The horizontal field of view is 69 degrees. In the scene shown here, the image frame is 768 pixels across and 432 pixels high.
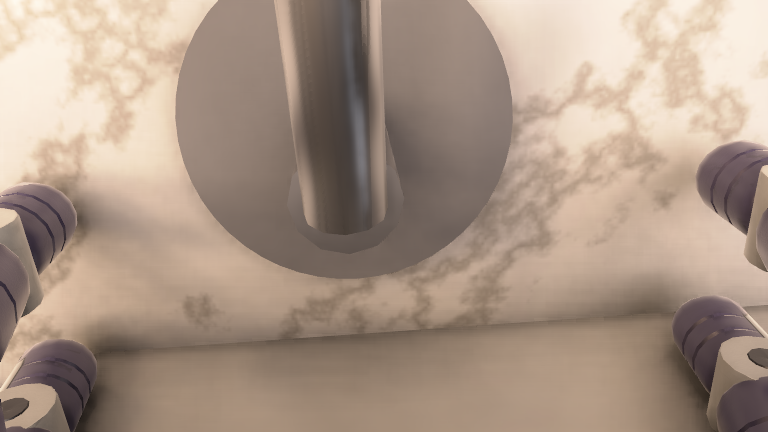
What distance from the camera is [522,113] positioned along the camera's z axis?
20.7cm

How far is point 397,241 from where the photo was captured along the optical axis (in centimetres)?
20.2

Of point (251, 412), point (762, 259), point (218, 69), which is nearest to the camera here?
point (762, 259)

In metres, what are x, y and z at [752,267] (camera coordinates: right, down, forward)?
(0.155, 0.022, 0.238)

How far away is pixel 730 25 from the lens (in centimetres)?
19.9

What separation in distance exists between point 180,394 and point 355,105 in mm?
156

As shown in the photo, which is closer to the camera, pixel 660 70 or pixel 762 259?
pixel 762 259

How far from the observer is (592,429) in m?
0.183

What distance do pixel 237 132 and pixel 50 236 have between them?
64 mm

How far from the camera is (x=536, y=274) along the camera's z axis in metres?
0.233

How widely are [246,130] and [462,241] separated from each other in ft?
0.311

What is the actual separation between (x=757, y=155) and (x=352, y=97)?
0.138 m

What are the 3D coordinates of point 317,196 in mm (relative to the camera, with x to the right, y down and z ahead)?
(-13, -4, 110)

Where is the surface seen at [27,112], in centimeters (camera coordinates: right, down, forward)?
(-12.4, -3.6, 19.7)

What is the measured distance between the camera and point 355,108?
0.099 meters

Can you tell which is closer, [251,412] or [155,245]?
[251,412]

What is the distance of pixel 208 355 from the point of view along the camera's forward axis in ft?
0.754

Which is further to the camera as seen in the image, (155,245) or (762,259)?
(155,245)

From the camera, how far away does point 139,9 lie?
18.6 cm

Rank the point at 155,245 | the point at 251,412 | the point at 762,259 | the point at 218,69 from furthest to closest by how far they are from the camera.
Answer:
the point at 155,245
the point at 251,412
the point at 218,69
the point at 762,259

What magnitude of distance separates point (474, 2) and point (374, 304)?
0.122 m

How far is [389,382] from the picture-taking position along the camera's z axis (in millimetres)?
209

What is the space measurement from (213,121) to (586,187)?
5.52 inches
